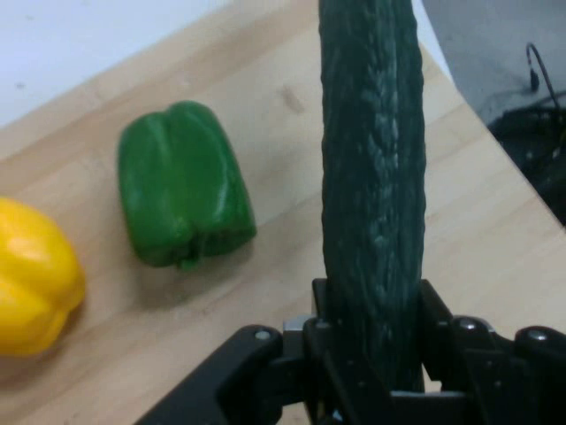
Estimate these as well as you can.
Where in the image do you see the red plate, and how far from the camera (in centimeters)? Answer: I can't spot any red plate.
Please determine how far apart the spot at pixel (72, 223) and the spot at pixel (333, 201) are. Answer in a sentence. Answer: The actual distance between the spot at pixel (72, 223) and the spot at pixel (333, 201) is close to 21.5 cm.
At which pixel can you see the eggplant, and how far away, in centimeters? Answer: I don't see the eggplant anywhere in the frame.
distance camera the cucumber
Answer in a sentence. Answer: The camera depth at the cucumber is 15.7 cm.
